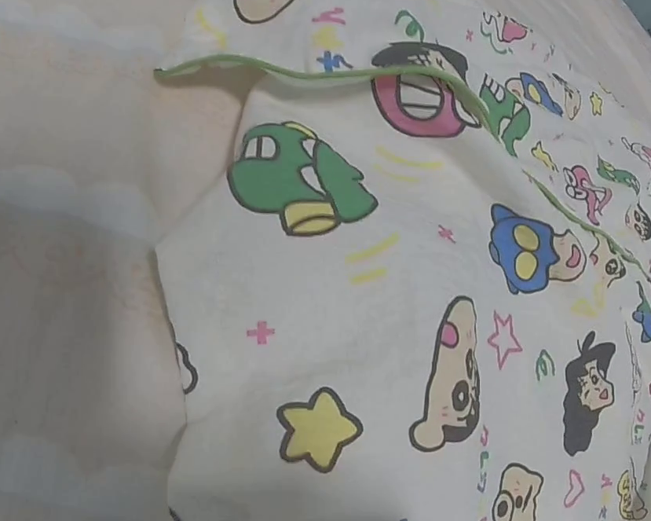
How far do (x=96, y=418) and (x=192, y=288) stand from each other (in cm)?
4.5

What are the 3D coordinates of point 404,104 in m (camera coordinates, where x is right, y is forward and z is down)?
(0.031, 0.158, -0.060)

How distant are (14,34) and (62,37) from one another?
1.9cm

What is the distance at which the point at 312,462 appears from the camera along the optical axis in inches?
3.84

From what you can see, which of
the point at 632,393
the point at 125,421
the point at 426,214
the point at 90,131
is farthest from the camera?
the point at 632,393

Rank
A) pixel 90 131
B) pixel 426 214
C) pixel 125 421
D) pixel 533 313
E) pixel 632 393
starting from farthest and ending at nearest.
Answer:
pixel 632 393
pixel 533 313
pixel 426 214
pixel 90 131
pixel 125 421

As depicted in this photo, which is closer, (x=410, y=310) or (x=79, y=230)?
(x=79, y=230)

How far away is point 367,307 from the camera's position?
0.125 metres

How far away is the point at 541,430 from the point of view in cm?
16.8

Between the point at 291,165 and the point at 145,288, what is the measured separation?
0.198ft

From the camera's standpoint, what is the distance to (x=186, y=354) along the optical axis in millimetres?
107

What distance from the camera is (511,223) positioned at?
187 millimetres

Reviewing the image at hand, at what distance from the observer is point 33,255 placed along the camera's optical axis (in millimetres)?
98

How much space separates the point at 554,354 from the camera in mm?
185

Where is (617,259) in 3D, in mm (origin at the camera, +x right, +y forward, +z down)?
(199, 256, -10)

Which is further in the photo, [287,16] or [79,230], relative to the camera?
[287,16]

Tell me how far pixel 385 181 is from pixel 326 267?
46 millimetres

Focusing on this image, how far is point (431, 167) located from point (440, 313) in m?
0.060

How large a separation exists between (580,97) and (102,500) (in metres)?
0.472

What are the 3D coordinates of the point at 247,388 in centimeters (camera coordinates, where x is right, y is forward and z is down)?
(-2.1, 10.7, 3.5)

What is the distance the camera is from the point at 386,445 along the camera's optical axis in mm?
110

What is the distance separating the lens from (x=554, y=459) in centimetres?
17.0

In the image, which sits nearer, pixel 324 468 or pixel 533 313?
pixel 324 468
